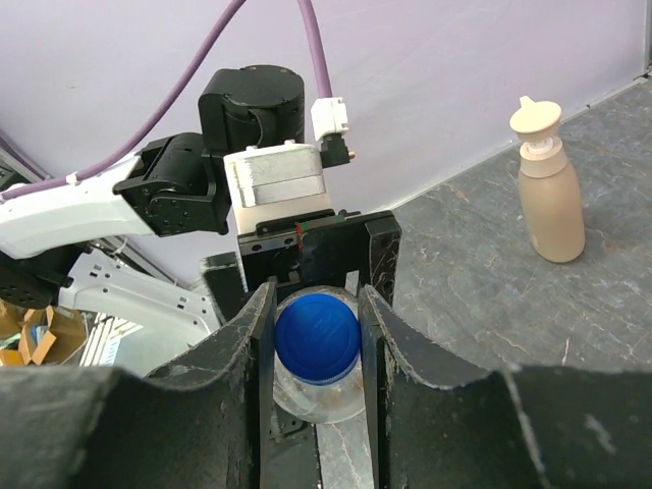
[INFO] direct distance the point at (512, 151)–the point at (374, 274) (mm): 549
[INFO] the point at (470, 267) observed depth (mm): 576
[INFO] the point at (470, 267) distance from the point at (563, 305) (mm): 132
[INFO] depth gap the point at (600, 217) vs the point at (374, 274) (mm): 273
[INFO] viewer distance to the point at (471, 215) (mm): 636
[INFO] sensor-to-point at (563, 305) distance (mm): 478
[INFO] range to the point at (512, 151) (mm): 680
